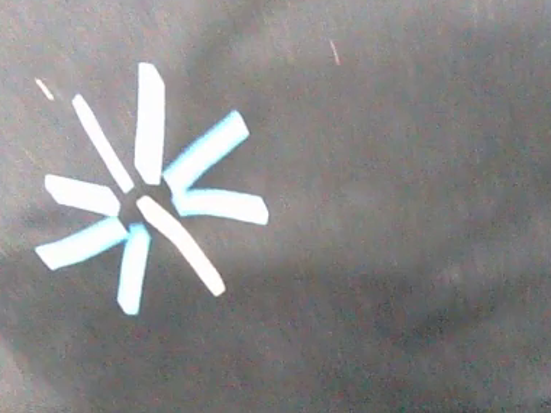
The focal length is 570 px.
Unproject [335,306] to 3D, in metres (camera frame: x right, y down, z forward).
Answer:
(0.013, 0.022, 0.124)

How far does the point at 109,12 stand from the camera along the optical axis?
0.111 m

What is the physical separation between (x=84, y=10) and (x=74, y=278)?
0.058 m

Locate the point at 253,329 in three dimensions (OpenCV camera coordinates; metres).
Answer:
(-0.005, 0.028, 0.128)

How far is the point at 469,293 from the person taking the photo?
4.70 inches

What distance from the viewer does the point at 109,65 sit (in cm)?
11.3

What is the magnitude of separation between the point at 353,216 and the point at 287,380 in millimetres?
41

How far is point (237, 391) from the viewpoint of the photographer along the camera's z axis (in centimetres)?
13.1

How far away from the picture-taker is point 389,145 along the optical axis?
115mm

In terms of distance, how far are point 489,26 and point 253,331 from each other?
0.260ft

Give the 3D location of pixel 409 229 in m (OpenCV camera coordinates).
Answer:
(0.028, 0.005, 0.118)

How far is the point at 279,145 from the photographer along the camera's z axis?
11.6 cm

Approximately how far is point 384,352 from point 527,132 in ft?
0.182

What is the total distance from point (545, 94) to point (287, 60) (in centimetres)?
5.1

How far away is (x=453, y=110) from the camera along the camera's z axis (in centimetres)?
11.2

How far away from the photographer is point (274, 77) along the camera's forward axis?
0.111m

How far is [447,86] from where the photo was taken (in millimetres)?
110

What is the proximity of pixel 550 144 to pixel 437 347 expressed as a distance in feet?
0.160
